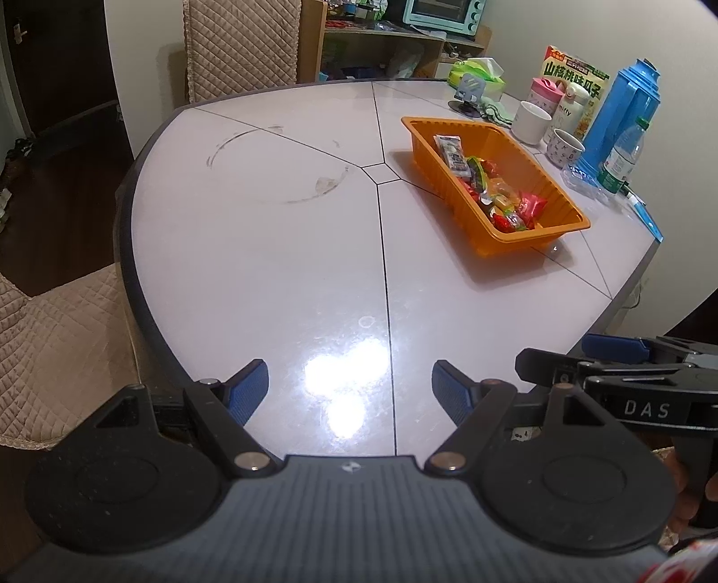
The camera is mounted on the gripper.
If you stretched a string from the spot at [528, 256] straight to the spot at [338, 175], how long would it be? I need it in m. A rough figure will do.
Roughly 0.30 metres.
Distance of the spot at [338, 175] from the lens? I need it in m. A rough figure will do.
Roughly 0.47 metres.
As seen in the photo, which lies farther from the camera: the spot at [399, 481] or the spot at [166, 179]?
The spot at [166, 179].
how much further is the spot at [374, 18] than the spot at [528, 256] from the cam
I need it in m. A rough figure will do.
Roughly 0.58 metres.
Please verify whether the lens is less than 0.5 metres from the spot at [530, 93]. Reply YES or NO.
NO.
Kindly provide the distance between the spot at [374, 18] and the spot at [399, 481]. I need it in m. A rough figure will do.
Roughly 1.45 metres.
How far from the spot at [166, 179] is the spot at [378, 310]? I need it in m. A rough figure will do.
Roughly 0.36 metres.
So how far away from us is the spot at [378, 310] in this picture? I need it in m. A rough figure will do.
Roughly 0.35 metres.
